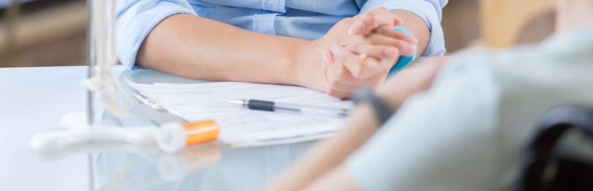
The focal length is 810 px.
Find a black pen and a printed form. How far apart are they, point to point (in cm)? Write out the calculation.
Black pen: at (289, 108), depth ≈ 95.6 cm
Printed form: at (244, 117), depth ≈ 92.7 cm
Difference across the image ≈ 5.2 cm
Depth difference = 95.6 - 92.7 = 2.9 cm
Distance = sqrt(difference across the image^2 + depth difference^2) = sqrt(5.2^2 + 2.9^2) = 6.0 cm
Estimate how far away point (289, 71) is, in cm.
110.9
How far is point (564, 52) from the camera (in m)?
0.55
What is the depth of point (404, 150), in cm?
54.6
